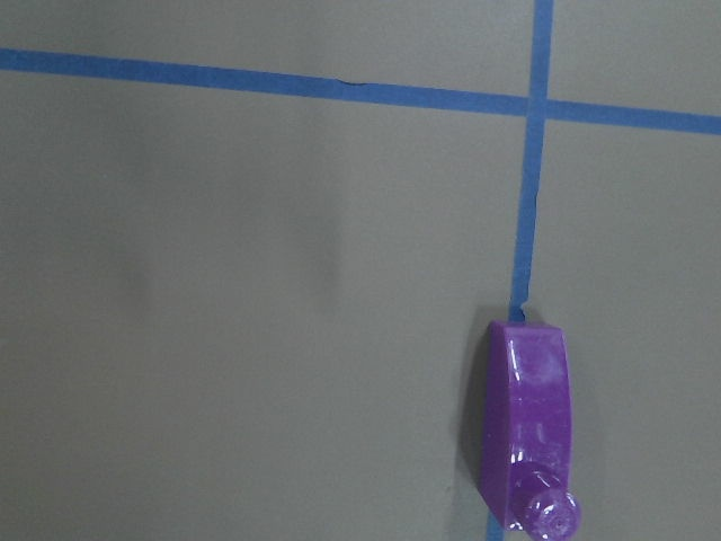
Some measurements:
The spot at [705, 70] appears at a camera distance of 279 millimeters.
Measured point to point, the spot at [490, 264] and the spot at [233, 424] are 158 millimeters apart.
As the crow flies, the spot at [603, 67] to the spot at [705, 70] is 58 millimeters.
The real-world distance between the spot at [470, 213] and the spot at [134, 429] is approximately 206 millimeters.
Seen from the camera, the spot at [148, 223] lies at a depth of 261 millimeters.
